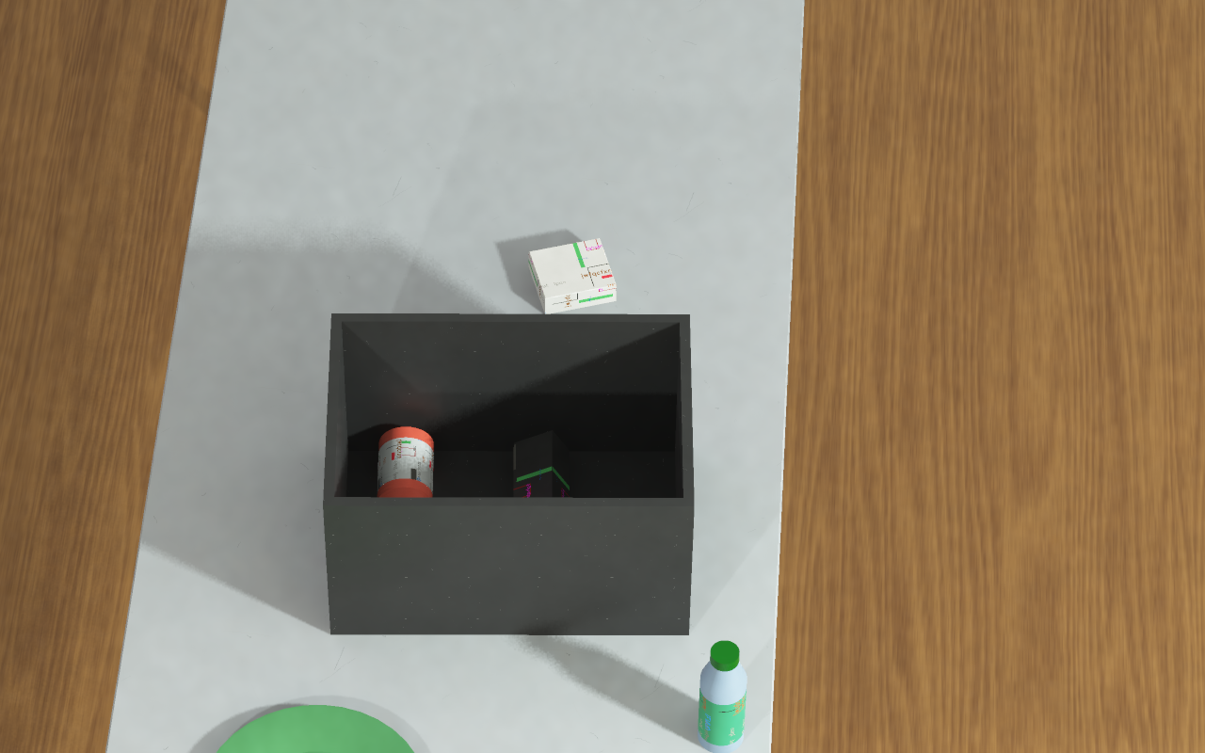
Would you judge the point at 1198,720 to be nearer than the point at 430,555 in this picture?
No

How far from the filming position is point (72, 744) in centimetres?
566.3

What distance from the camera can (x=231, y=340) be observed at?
16.552ft

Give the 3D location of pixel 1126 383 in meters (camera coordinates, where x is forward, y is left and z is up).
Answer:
(6.061, -0.704, -0.009)

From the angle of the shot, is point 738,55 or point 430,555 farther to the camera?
point 738,55

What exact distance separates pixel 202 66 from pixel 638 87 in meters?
1.28

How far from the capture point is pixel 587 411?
16.048 feet

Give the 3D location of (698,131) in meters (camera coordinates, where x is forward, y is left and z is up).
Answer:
(5.258, -0.112, 0.286)

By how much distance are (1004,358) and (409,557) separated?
1.60 m

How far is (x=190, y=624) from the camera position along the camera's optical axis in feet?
15.71

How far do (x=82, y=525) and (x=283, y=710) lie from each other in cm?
124.9

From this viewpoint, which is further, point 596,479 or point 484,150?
point 484,150

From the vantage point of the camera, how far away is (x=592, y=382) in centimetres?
485.4

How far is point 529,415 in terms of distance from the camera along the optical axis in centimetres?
489.6

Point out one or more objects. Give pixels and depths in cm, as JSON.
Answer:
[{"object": "bottle", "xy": [722, 699], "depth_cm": 461.5}]

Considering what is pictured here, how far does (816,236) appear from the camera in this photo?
6.23m

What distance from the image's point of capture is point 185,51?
6.44m

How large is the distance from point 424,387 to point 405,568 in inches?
9.82
